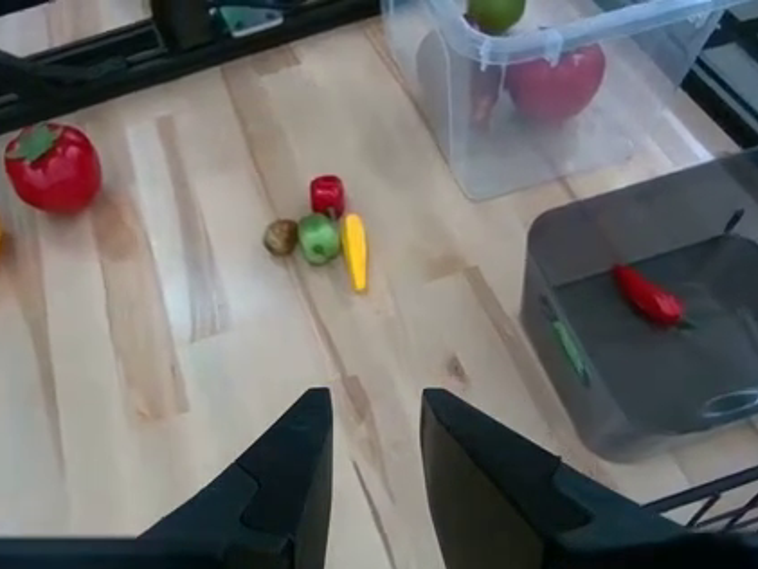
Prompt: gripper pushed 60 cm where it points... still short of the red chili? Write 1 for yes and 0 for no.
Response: 0

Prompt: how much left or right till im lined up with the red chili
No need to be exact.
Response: Right: 19 cm.

